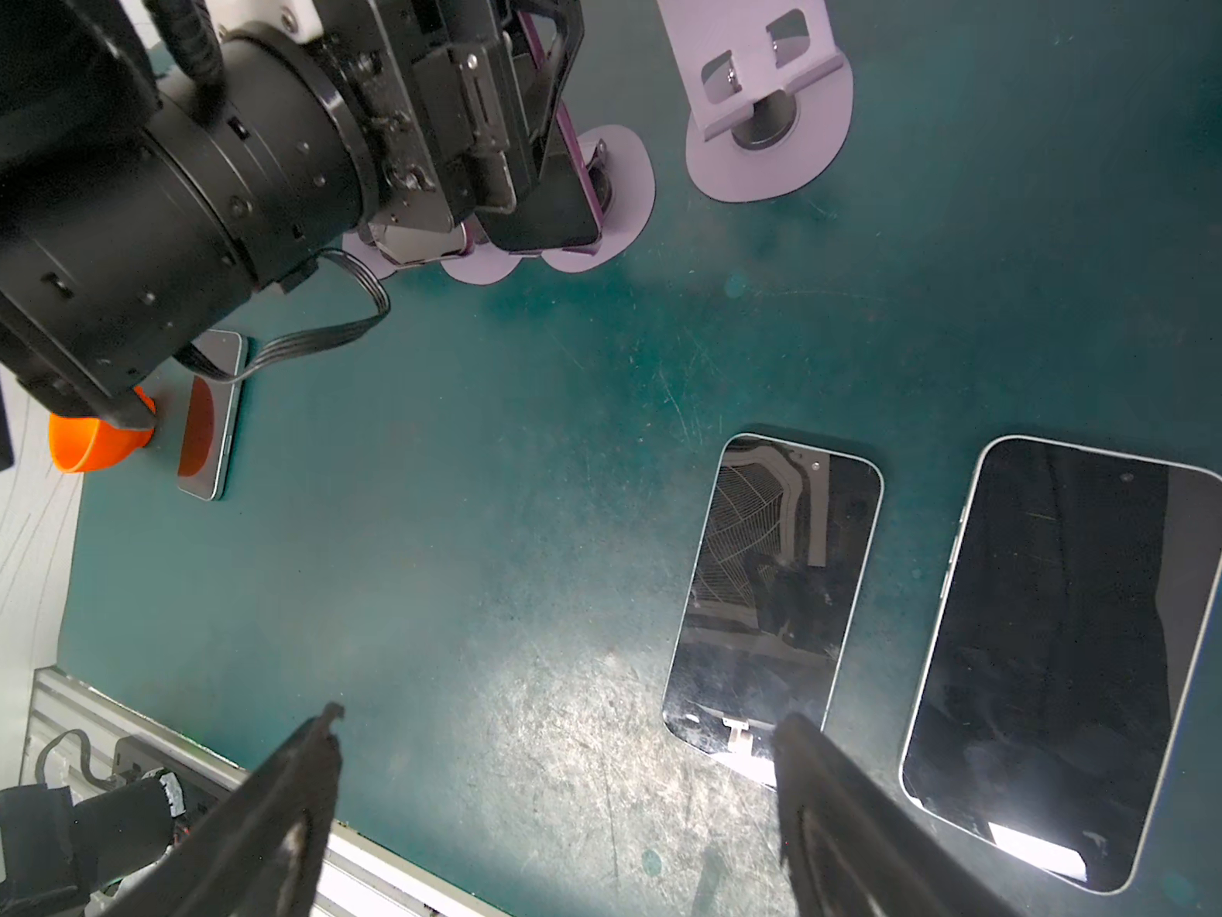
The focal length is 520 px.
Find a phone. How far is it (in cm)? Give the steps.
Location: (1094, 534)
Opposite edges: (1005, 850), (1117, 452)
Size in pixels = √((1117 − 1005)² + (850 − 452)²) = 413 px
Physical size ≈ 14.8 cm
Depth = focal length × physical size / size in pixels = 520 × 14.8 / 413 = 18.6 cm
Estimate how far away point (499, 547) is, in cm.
33.2
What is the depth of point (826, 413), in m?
0.252
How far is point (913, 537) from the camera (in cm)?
23.0
